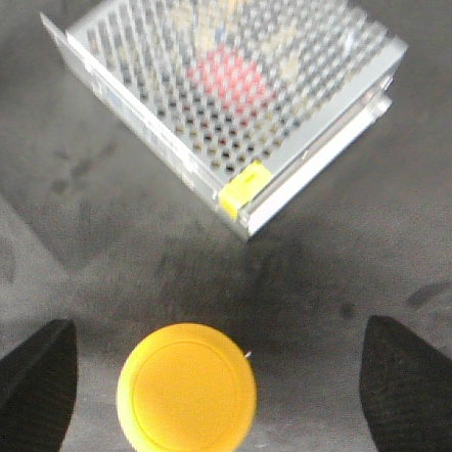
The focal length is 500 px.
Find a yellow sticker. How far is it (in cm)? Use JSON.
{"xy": [239, 191], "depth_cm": 19.9}
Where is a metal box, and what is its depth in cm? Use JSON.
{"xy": [246, 92], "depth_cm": 21.2}
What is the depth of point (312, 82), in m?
0.21
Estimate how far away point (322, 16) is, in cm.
22.0
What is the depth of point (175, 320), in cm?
22.4
